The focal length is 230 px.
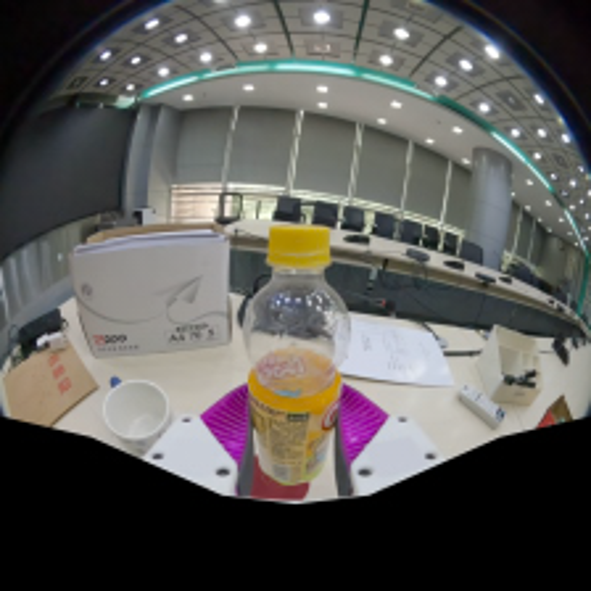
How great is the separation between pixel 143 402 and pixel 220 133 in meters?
5.292

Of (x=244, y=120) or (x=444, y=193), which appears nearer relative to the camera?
(x=244, y=120)

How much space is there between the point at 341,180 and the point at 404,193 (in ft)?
5.411

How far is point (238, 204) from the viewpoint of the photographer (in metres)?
4.374

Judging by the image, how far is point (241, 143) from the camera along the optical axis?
13.187ft

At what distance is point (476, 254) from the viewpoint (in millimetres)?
2653

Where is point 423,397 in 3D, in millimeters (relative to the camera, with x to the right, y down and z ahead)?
(247, 198, 364)

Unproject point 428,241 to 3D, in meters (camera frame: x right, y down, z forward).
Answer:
(3.415, -1.373, 5.115)

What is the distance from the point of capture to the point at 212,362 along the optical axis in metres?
0.400

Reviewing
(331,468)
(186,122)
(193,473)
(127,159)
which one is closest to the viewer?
(193,473)

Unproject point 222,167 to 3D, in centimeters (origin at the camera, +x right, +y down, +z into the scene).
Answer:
(-154.5, -269.9, 418.5)

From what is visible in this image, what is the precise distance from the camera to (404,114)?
2814 mm

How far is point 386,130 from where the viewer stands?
3982 mm

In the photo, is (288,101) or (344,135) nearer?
(288,101)

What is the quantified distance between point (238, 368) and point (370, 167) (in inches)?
212.20

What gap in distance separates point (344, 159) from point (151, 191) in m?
4.027

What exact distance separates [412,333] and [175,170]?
17.479 feet

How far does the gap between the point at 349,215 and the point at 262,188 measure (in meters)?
1.930

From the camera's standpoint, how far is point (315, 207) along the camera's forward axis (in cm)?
441.3

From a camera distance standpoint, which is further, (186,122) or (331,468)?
(186,122)

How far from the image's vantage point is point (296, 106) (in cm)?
355.4

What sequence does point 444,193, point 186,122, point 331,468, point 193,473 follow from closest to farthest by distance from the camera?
point 193,473 → point 331,468 → point 186,122 → point 444,193

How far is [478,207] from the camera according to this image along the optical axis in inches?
120.60
